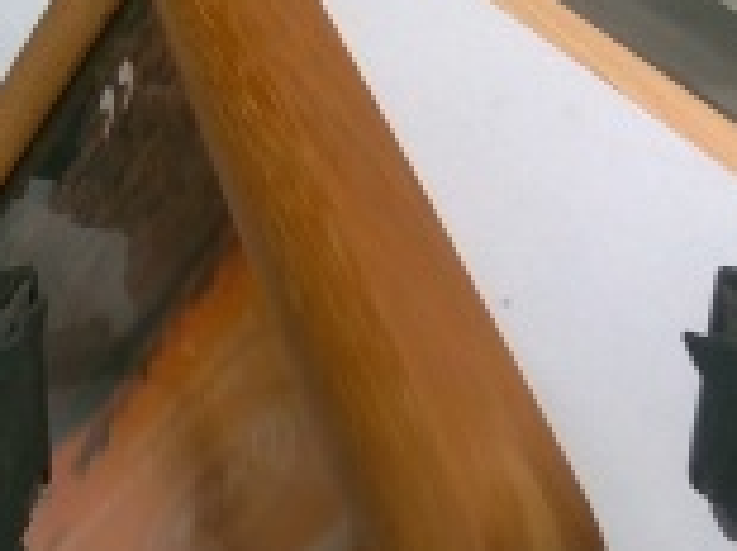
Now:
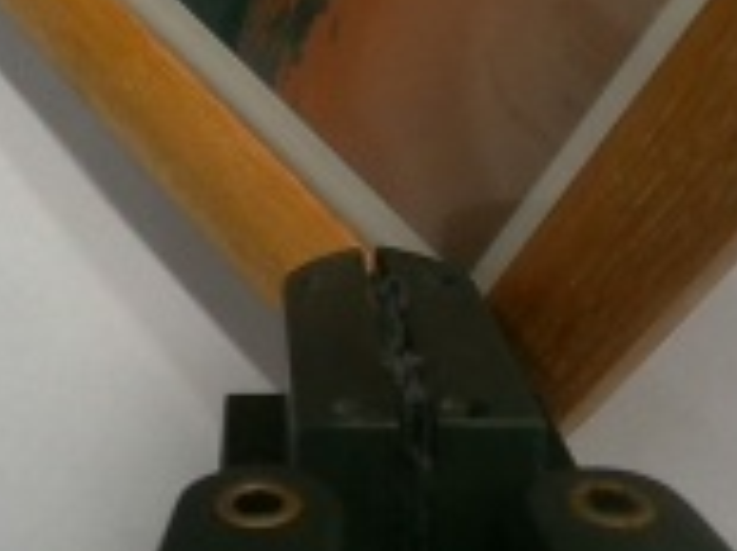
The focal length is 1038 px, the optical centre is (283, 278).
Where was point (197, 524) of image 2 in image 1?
on the gripper
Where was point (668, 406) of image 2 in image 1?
out of view
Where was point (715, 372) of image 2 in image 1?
out of view
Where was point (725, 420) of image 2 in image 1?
out of view
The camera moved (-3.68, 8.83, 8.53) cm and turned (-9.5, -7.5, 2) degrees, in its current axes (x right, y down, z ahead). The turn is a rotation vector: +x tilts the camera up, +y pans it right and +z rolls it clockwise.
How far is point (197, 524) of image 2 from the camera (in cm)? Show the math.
Match in image 1: it moves with the camera, so can't triangulate
Estimated depth ≈ 6.5 cm
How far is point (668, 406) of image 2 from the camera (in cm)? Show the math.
Match in image 1: out of view, so can't triangulate
Estimated depth ≈ 12.7 cm
